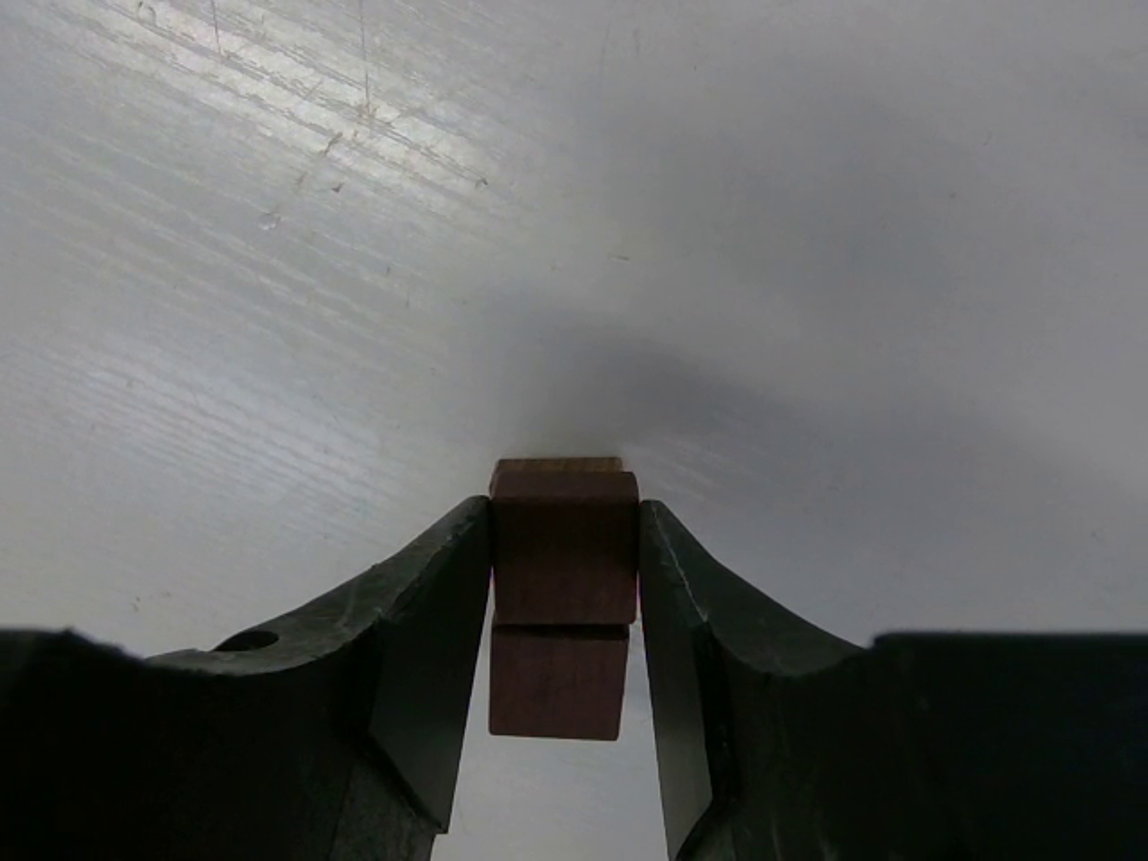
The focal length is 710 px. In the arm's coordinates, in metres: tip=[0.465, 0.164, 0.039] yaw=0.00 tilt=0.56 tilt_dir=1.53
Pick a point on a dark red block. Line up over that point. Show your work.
Dark red block: at (556, 677)
Where the gripper would land: (562, 515)
Error right in the picture ≈ -0.001 m
Error up in the picture ≈ -0.032 m
Picture right, in the arm's axes = (cos(yaw), sin(yaw)) = (cos(0.00), sin(0.00)) = (1.000, 0.000)
Picture up, in the arm's axes = (-sin(yaw), cos(yaw)) = (0.000, 1.000)
Move = error right × picture right + error up × picture up = -0.001 × (1.000, 0.000) + (-0.032) × (0.000, 1.000) = (-0.001, -0.032) m
Target = tip + move = (0.465, 0.164) + (-0.001, -0.032) = (0.464, 0.132) m
Distance to move = √((-0.001)² + (-0.032)²) = 0.032 m
Lined up already (within 0.02 m)? 0.032 ≥ 0.02, so no
